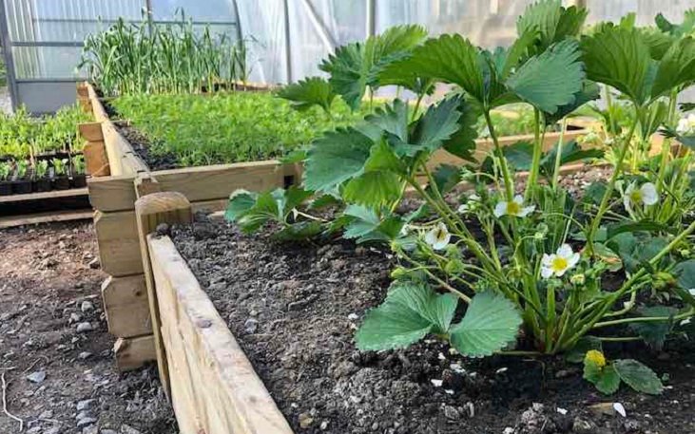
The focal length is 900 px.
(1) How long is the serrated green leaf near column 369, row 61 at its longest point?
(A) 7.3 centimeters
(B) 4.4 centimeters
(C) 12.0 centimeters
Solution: C
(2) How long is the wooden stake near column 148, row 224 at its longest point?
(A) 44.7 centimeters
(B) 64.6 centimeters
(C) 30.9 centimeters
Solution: C
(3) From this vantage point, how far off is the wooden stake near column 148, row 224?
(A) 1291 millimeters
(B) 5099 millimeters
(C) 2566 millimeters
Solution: A
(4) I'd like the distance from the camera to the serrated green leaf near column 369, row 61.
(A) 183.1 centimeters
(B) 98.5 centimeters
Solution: B
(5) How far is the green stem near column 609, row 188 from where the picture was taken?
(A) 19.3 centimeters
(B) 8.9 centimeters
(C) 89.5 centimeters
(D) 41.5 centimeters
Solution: C
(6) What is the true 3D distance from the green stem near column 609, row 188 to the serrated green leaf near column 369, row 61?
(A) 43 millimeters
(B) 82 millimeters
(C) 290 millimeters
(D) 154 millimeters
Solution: C
